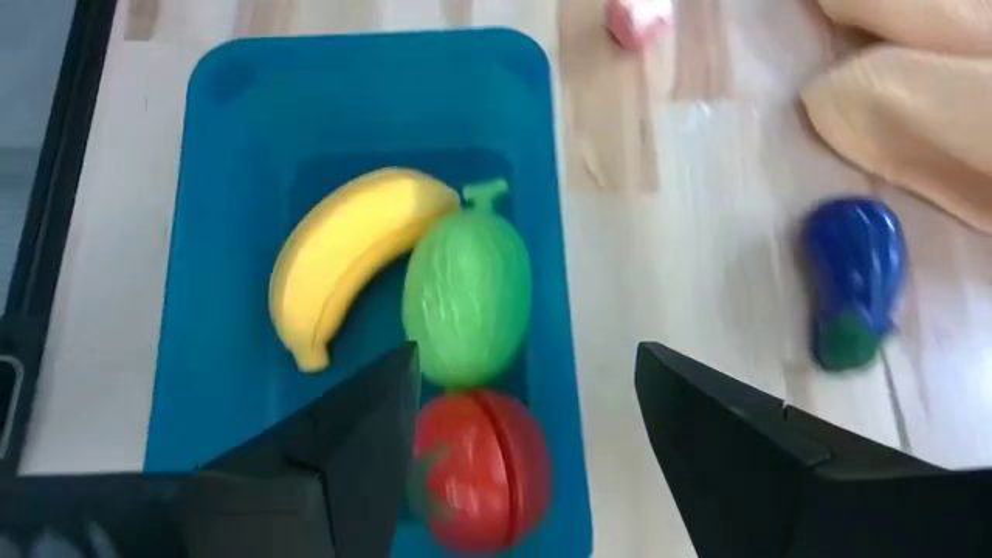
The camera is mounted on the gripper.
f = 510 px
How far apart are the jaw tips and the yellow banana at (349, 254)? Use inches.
Close to 4.3 in.
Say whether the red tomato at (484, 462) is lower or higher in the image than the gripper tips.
The red tomato at (484, 462) is lower in the image.
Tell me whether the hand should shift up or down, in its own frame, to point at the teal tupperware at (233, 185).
Move up.
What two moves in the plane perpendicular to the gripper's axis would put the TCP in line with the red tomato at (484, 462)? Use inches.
Shift 0.5 in to the left and 2.0 in down.
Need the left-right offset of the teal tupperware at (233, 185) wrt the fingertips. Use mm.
About 110 mm to the left, I think.
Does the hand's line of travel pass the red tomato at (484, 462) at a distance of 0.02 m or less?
No
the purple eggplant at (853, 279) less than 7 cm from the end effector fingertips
No
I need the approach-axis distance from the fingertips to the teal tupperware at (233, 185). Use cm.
Still 9.6 cm.
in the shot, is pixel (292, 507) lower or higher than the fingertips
In the shot, pixel (292, 507) appears lower than the fingertips.
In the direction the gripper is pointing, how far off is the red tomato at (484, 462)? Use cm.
The red tomato at (484, 462) is 2.9 cm ahead.
